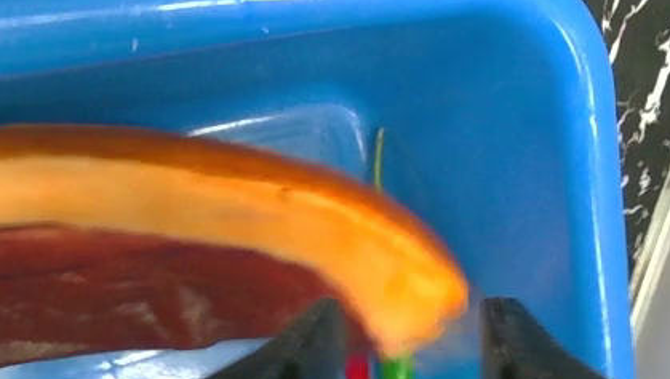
1. How far does the bin near (539, 127) lie from the point of view of this shot? I need it in cm. Answer in JSON.
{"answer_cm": 20.0}
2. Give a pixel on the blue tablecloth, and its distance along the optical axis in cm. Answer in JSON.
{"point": null, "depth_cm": null}
3. Give the depth of the spot at pixel (536, 8) relative to the camera. I need it in cm. Answer in JSON.
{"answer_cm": 18.0}
4. Range to the spot at pixel (608, 186)? I need it in cm. Answer in JSON.
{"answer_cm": 19.3}
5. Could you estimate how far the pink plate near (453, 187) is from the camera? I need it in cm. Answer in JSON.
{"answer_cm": null}
